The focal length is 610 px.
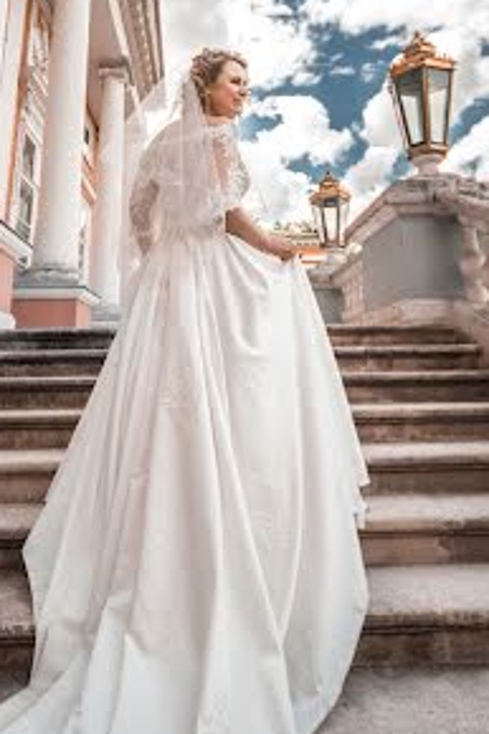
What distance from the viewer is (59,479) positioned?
7.40ft

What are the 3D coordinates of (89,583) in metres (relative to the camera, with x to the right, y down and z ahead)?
(-0.45, 0.59, 1.92)

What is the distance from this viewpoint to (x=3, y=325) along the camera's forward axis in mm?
4640

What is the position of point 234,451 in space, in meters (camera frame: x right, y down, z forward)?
(-0.03, 0.22, 1.87)

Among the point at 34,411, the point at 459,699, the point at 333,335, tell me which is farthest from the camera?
the point at 333,335

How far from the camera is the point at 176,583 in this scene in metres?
1.75

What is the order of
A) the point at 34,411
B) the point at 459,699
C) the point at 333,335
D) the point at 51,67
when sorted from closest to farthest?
1. the point at 459,699
2. the point at 34,411
3. the point at 333,335
4. the point at 51,67

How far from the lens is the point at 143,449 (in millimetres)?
1899

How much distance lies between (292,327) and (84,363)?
1.90m

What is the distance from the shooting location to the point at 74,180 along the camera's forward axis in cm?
752

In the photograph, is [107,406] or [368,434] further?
[368,434]

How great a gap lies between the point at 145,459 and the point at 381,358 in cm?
228

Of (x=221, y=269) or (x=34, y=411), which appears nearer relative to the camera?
(x=221, y=269)

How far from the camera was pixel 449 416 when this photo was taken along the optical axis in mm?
3172

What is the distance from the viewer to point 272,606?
1743mm

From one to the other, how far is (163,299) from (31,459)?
106cm

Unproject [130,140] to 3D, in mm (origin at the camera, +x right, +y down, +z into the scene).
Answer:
(-626, -1248, 3113)

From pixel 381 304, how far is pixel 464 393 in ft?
4.54

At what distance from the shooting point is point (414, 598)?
6.88 ft

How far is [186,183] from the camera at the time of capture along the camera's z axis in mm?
1945

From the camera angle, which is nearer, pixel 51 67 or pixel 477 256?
pixel 477 256

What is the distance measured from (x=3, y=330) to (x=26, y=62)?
6.05 meters

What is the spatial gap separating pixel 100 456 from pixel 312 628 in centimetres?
81
